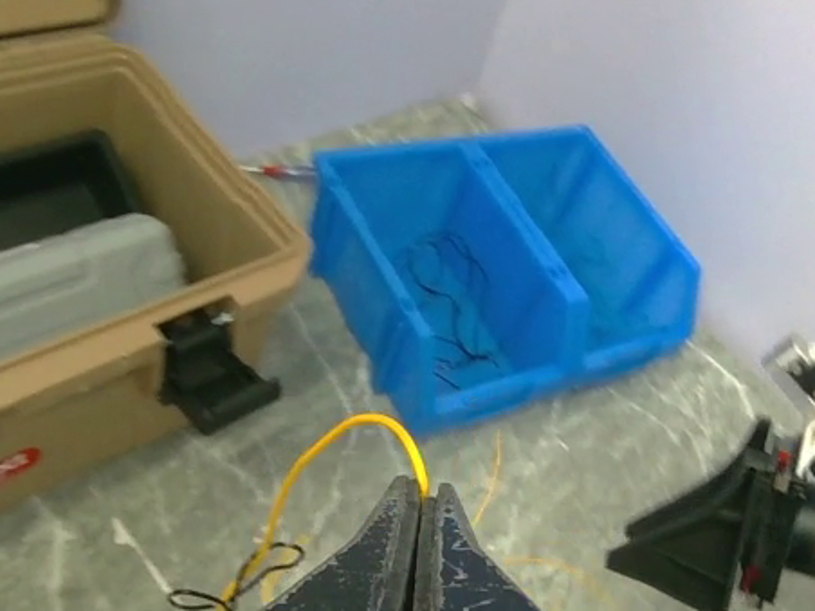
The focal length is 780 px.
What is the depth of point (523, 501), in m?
0.653
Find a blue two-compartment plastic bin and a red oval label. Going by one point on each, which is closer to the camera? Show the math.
Blue two-compartment plastic bin: pixel (502, 260), depth ≈ 69.9 cm
Red oval label: pixel (2, 471), depth ≈ 47.4 cm
Comparison: 47.4 < 69.9
Answer: red oval label
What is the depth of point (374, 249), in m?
0.606
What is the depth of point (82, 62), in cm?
53.7
